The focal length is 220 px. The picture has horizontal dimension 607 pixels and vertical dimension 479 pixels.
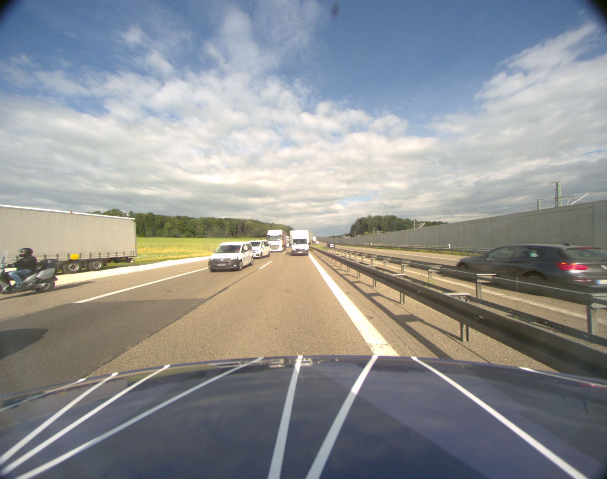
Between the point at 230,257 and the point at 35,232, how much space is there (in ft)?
37.3

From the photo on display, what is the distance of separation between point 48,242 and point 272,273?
1371cm

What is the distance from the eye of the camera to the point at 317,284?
8.66 metres

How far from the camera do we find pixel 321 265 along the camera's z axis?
15370 mm

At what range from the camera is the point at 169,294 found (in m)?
7.73

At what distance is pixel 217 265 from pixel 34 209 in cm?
1122

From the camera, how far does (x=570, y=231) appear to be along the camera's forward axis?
20.9m

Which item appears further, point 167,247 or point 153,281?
point 167,247

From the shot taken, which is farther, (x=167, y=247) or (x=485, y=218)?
(x=167, y=247)

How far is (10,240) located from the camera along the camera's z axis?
11594mm

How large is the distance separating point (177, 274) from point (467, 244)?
37886 mm

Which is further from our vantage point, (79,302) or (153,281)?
(153,281)

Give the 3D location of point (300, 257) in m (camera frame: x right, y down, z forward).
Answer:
(-0.42, 1.98, 24.50)

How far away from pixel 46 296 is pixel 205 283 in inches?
212

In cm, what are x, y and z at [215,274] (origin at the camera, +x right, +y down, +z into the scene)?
(-499, 200, 1236)

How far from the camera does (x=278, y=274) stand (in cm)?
1190

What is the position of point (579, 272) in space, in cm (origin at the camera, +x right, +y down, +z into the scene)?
(648, 78, 528)

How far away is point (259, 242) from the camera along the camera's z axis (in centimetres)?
2356

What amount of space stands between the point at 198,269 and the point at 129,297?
817 cm

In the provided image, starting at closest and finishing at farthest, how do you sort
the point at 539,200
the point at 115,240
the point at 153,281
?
the point at 153,281
the point at 115,240
the point at 539,200

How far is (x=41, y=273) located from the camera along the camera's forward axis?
7797mm

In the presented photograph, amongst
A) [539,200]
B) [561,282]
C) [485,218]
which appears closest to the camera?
[561,282]

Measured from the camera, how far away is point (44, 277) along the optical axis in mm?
7782
